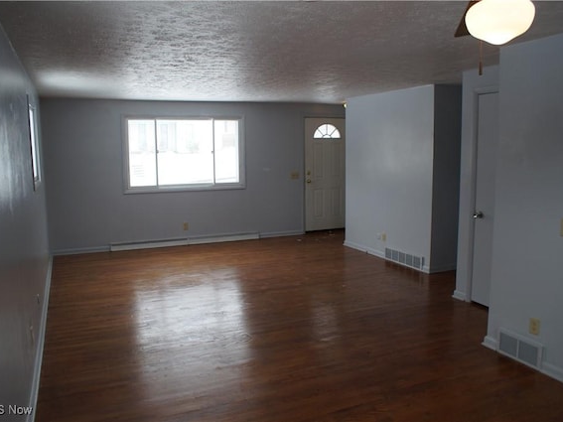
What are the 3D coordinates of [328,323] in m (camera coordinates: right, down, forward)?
(0.41, 0.99, 4.17)

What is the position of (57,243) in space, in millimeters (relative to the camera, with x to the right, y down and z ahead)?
(-3262, 477, 6990)

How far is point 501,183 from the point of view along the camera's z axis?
353 centimetres

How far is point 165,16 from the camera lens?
2520mm

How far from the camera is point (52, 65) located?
4.02m

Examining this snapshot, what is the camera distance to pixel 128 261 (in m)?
6.60

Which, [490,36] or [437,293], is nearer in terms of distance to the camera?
[490,36]

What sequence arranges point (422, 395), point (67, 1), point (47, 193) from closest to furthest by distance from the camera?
point (67, 1)
point (422, 395)
point (47, 193)

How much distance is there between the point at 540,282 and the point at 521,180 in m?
0.73

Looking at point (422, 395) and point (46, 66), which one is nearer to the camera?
point (422, 395)

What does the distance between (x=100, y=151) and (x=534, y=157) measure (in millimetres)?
5919

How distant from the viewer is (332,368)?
3.32 m

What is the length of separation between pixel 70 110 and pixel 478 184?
18.4 ft

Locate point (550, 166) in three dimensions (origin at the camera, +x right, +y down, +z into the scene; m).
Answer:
(1.82, -0.30, 3.15)

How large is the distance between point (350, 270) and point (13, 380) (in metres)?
4.29

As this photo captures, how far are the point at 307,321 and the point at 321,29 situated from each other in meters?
2.50

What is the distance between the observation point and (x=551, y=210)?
124 inches

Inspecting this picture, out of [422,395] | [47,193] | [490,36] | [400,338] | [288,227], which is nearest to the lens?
[490,36]

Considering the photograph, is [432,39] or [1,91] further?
[432,39]

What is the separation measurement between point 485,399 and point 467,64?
275cm

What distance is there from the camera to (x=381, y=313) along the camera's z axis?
174 inches

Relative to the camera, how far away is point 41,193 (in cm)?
548

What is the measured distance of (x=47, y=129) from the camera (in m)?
6.81
